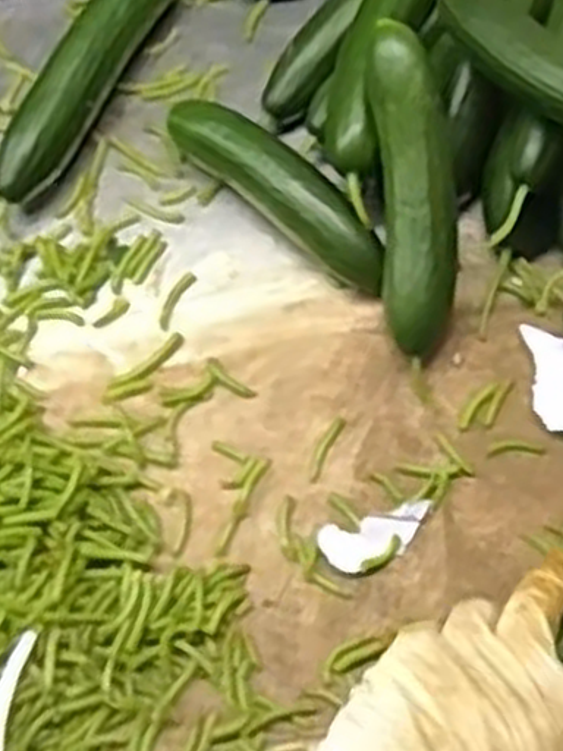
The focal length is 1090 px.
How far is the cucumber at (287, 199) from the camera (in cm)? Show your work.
Endpoints: (171, 108), (382, 277)
Physical size ≈ 12.7 cm
Size in the image = √((382 − 171)² + (277 − 108)²) = 270 px
Distance from the camera = focal length × physical size ÷ size in the image = 1090 × 12.7 ÷ 270 = 51.3 cm
